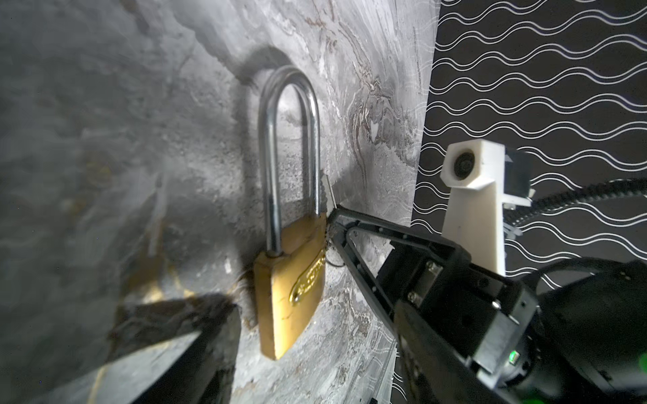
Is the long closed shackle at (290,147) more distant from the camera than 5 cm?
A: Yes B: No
A
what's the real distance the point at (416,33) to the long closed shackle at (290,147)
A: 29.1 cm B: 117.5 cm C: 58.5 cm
A
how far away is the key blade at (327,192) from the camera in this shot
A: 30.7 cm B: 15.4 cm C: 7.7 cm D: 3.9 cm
B
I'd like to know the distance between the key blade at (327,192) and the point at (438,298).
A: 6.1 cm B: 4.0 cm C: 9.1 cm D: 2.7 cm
C
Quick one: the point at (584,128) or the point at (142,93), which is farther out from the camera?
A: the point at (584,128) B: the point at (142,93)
A
